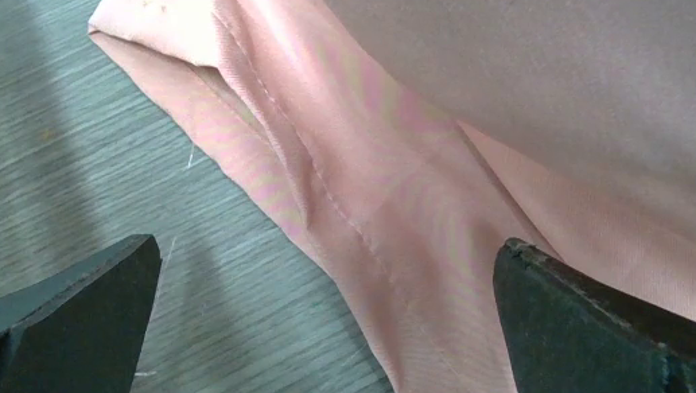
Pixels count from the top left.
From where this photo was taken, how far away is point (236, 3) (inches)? 7.8 in.
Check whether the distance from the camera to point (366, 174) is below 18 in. Yep.
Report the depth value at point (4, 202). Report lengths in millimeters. 195 mm.
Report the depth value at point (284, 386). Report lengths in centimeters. 17.3 cm.
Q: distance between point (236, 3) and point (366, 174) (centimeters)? 7.6 cm.
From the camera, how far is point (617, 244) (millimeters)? 170 mm.
